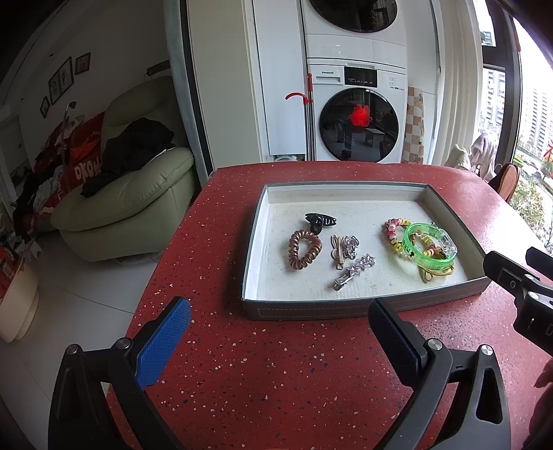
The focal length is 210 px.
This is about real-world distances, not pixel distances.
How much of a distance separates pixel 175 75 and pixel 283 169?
838mm

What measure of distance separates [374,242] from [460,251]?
13.7 cm

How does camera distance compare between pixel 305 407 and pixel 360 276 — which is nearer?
pixel 305 407

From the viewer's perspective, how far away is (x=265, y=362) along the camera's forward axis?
6.39 inches

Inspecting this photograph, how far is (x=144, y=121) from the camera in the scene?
3.138 feet

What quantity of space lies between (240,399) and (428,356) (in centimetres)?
14.9

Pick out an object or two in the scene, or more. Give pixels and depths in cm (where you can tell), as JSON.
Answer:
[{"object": "green bangle", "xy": [430, 251]}, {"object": "pale green sofa", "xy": [131, 197], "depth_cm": 73.3}, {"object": "shallow grey tray", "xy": [363, 310], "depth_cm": 17.5}, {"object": "brown spiral hair tie", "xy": [305, 249]}, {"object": "silver star clip", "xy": [353, 272], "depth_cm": 21.8}]

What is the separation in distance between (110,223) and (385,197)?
112.3 cm

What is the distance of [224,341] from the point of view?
0.181 meters

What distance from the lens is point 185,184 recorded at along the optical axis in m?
0.963

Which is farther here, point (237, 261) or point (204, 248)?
point (204, 248)

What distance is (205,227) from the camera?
1.066 ft

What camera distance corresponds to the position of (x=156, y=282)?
0.244 meters

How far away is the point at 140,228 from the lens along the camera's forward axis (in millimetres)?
836

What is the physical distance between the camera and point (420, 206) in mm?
308

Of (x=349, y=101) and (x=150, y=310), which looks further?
(x=349, y=101)

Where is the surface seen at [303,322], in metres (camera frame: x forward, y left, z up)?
(0.190, -0.023, -0.081)

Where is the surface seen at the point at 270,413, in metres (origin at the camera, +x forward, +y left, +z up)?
(0.127, 0.007, -0.140)
